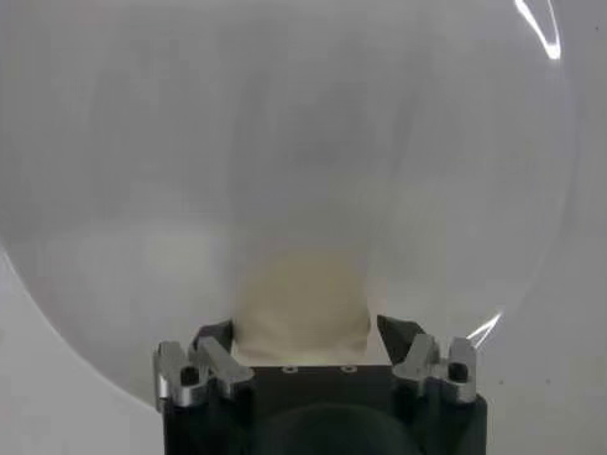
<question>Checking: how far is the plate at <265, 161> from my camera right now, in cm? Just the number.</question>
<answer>21.9</answer>
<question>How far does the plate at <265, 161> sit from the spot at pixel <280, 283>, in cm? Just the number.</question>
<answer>7.2</answer>
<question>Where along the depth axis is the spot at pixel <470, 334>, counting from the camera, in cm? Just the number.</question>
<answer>27.0</answer>
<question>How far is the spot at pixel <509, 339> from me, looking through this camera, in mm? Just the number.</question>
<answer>285</answer>
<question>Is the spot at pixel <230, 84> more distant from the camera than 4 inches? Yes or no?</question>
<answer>Yes.</answer>
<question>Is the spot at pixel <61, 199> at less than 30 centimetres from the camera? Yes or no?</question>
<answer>Yes.</answer>
